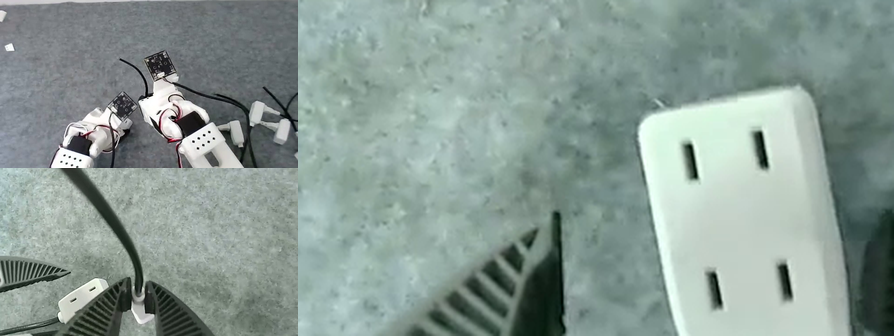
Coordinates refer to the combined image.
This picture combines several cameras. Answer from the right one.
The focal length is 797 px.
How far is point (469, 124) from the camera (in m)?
0.152
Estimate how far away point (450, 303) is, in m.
0.101
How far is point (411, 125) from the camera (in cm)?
15.5
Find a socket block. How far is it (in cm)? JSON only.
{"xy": [737, 206], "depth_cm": 13.3}
